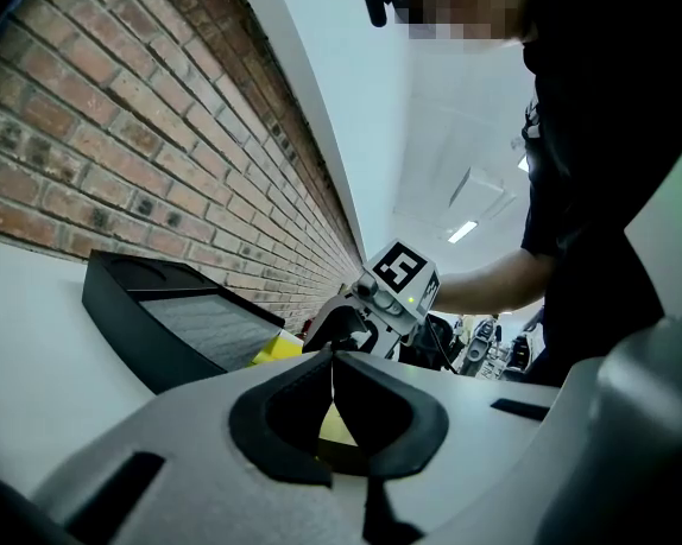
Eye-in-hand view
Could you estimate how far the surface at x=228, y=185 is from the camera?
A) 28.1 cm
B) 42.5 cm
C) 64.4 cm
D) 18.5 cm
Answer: B
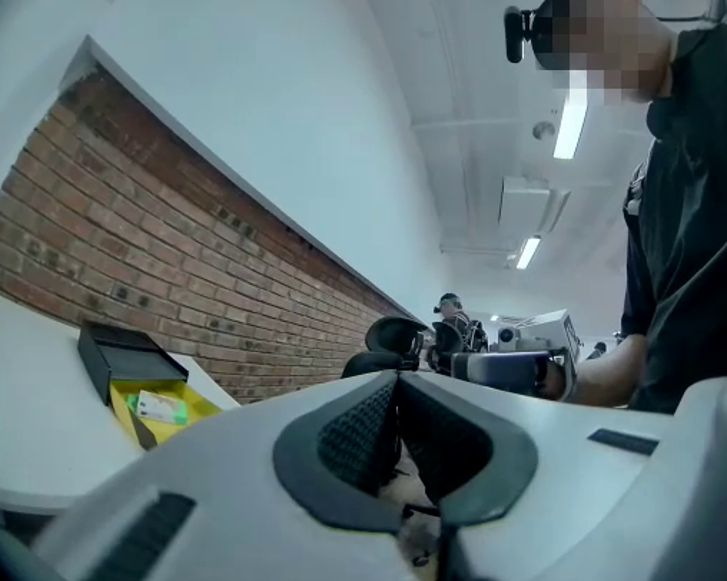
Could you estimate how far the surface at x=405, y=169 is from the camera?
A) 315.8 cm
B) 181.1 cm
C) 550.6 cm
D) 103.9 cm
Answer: B
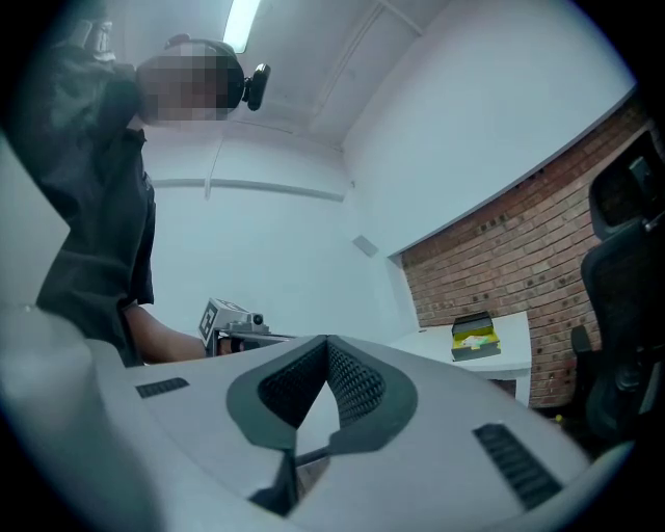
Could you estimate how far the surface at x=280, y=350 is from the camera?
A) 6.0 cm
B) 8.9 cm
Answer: B
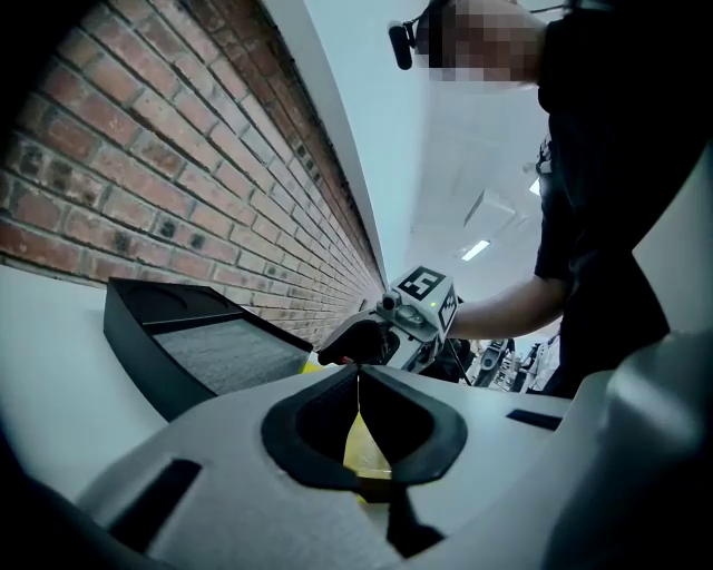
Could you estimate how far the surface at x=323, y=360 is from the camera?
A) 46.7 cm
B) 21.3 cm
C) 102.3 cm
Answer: B
